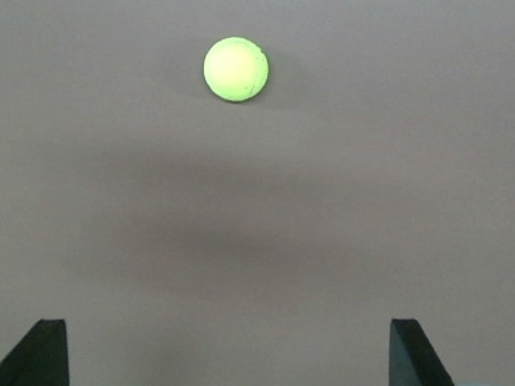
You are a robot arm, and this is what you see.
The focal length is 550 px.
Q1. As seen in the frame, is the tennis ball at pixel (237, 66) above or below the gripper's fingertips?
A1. The tennis ball at pixel (237, 66) appears above the gripper's fingertips in the frame.

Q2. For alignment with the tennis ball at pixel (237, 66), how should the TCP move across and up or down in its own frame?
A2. The gripper should go 18 millimetres to the left and 83 millimetres up.

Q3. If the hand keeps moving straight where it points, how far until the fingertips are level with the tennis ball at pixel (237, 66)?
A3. Around 398 millimetres to go.

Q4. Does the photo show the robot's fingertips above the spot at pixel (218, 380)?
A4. Yes.

